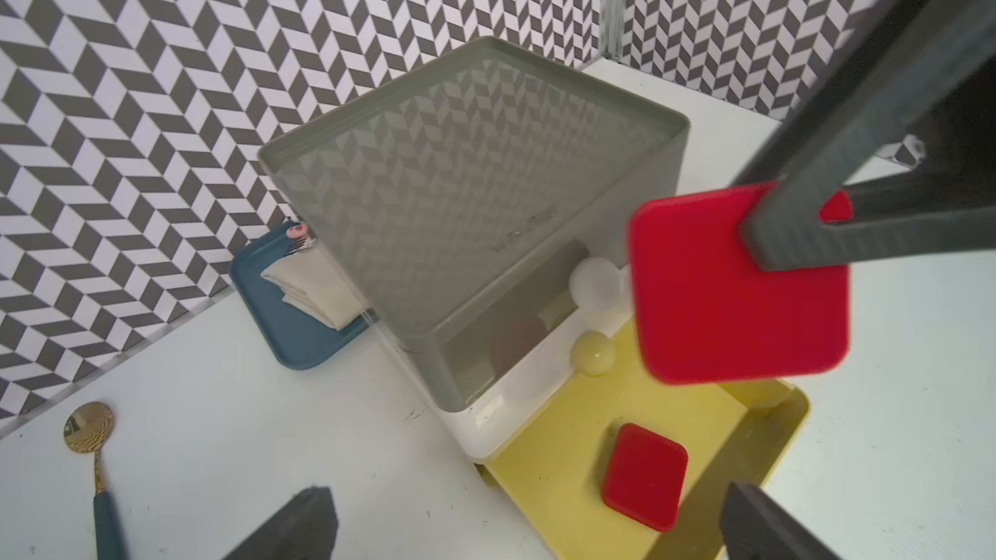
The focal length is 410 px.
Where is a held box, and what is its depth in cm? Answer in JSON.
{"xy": [736, 310], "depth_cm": 11.4}
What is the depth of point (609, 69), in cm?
74.6
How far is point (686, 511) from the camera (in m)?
0.30
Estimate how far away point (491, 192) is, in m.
0.23
